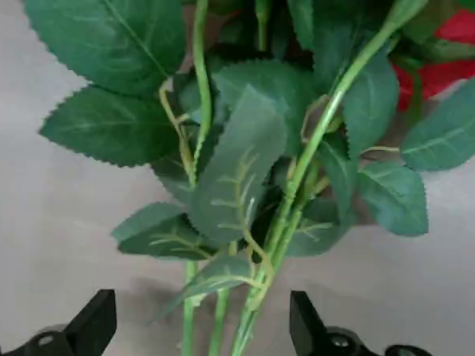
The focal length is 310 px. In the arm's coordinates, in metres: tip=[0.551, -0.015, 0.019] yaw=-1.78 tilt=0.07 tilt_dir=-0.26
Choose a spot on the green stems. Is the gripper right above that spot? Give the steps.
Green stems: at (218, 330)
Going straight down, the gripper lands at: (204, 296)
Offset right in the picture ≈ 0.006 m
Offset up in the picture ≈ -0.025 m
Picture right, in the arm's axes = (cos(yaw), sin(yaw)) = (cos(-1.78), sin(-1.78)) = (-0.208, -0.978)
Picture up, in the arm's axes = (-sin(yaw), cos(yaw)) = (0.978, -0.208)
Move = offset right × picture right + offset up × picture up = 0.006 × (-0.208, -0.978) + (-0.025) × (0.978, -0.208) = (-0.026, -0.001) m
Target = tip + move = (0.551, -0.015) + (-0.026, -0.001) = (0.525, -0.016) m
Distance to move = √((-0.026)² + (-0.001)²) = 0.026 m
Lined up (within 0.02 m)? 0.026 ≥ 0.02, so no
